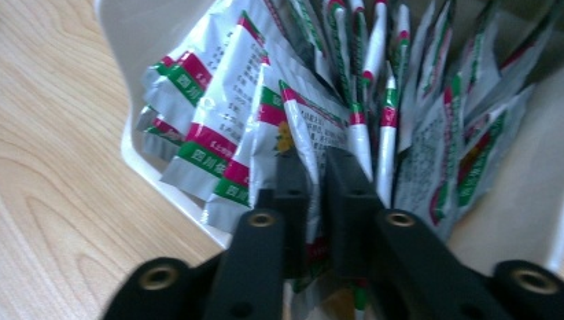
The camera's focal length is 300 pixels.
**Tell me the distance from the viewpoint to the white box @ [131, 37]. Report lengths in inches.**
4.3 inches

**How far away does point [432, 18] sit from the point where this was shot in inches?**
4.9 inches

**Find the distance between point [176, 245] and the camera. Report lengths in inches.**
6.3 inches

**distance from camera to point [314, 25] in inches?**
4.7 inches

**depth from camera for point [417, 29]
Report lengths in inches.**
4.8 inches

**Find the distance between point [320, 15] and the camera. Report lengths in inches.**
4.8 inches

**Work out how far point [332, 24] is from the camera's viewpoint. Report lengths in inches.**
4.7 inches

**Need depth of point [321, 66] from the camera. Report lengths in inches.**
4.6 inches

